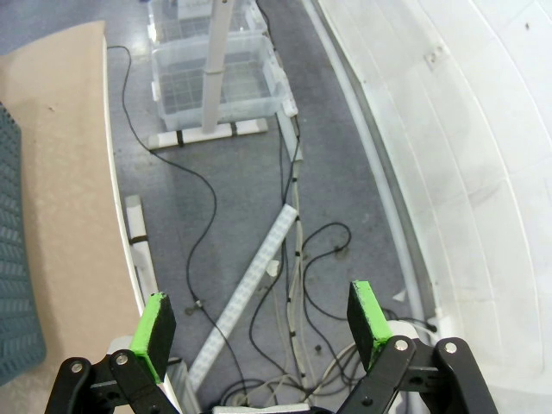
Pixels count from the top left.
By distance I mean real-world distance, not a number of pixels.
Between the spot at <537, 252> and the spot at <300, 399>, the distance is 1.011 metres.
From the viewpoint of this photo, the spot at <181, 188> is 1.197 metres away.
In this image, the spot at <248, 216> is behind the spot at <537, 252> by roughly 0.508 metres.
